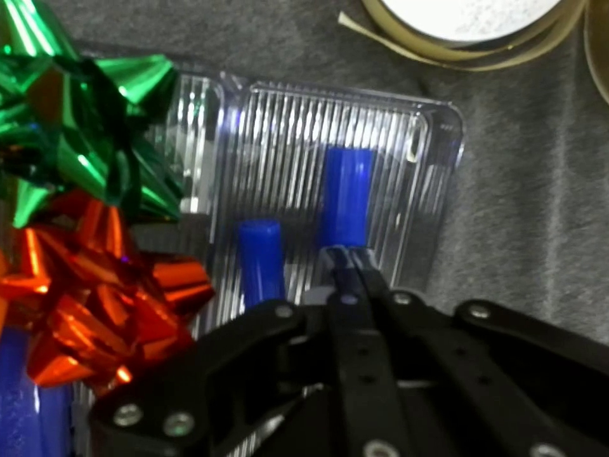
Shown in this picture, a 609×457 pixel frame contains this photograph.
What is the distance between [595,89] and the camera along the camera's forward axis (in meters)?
0.186

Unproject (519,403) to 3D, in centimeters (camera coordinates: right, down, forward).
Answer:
(3.6, 3.0, 8.2)

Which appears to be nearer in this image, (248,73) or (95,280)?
(95,280)

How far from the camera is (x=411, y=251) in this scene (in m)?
0.192

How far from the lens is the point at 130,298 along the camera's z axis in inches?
4.81

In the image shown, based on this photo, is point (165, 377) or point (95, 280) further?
point (95, 280)

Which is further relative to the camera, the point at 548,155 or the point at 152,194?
the point at 548,155

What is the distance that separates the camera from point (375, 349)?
9.9cm

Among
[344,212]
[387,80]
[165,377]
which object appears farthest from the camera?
[387,80]

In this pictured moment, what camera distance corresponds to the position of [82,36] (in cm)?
16.4

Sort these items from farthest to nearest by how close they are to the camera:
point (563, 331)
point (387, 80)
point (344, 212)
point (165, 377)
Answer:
point (387, 80) → point (344, 212) → point (563, 331) → point (165, 377)

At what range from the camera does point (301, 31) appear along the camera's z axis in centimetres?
17.2

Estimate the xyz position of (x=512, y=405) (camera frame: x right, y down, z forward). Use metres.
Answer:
(0.035, 0.030, 0.082)

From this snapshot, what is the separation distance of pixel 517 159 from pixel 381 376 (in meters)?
0.131

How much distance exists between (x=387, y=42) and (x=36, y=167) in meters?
0.126

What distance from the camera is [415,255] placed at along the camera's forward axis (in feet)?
0.631

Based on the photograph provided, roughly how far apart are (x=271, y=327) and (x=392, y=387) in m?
0.035

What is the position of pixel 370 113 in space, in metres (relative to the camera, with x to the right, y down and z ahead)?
(0.025, -0.043, 0.178)

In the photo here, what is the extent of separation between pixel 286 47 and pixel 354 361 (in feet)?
0.404

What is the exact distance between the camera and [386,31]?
0.562 ft

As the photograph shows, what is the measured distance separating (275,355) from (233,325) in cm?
1.3

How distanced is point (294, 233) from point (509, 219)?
0.087 m

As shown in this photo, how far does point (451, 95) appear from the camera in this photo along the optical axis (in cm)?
18.0
